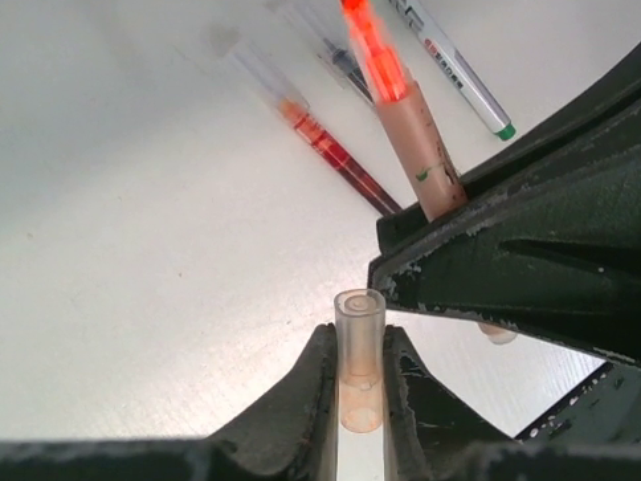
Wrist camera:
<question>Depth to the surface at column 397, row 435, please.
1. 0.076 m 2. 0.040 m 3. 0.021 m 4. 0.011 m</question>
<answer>1. 0.076 m</answer>
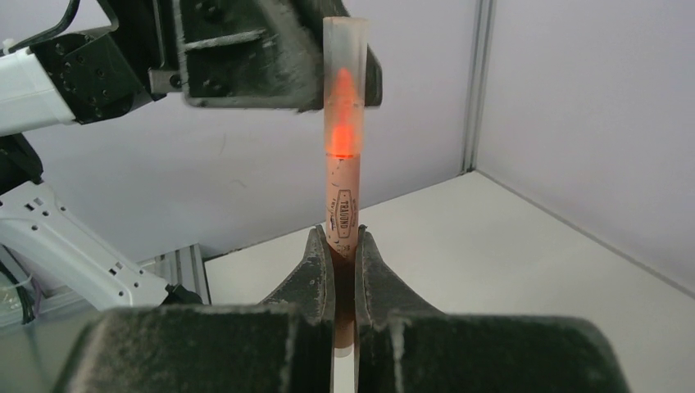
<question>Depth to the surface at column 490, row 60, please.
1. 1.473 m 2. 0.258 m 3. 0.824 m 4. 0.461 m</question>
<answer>3. 0.824 m</answer>
